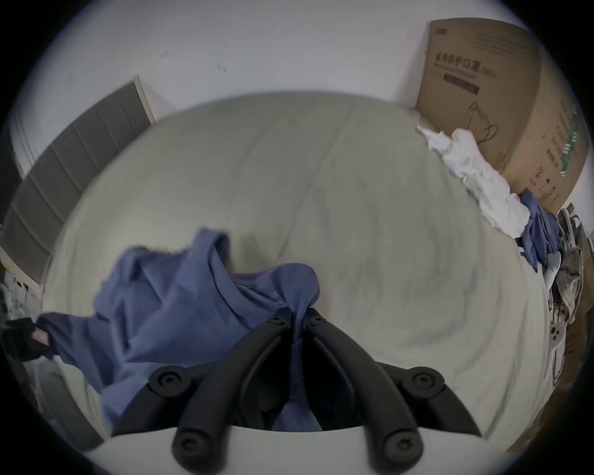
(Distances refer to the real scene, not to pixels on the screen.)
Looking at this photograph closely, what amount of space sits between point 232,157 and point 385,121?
0.403 m

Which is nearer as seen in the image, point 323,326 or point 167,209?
point 323,326

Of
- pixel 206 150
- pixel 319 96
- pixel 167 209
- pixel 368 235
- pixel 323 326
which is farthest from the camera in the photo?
pixel 319 96

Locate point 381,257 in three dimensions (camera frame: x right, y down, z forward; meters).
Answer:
(0.085, 0.019, 0.161)

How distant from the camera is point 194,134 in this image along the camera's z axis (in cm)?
35.8

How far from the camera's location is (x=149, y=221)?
0.200 metres

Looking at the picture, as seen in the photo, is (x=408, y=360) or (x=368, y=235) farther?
(x=368, y=235)

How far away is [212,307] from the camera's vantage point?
132 millimetres

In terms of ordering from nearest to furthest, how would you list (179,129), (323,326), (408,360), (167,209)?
(323,326) → (408,360) → (167,209) → (179,129)

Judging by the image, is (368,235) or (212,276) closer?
(212,276)

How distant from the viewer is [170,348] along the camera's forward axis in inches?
4.31

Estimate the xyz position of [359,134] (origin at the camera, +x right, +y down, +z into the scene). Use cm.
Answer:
(12.7, -21.2, 30.6)

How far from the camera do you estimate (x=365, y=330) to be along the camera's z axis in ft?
0.415

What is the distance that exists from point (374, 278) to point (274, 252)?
0.098 m

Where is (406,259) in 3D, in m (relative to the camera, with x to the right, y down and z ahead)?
(0.113, 0.022, 0.158)

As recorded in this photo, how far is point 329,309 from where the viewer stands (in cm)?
13.8

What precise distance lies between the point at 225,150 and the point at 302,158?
149 millimetres

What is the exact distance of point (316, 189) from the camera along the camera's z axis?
213mm

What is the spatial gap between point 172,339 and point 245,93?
94.1 centimetres

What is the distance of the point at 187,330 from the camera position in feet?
0.395

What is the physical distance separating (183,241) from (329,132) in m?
0.315

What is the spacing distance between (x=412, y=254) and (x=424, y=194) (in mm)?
115

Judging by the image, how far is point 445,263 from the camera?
0.500ft
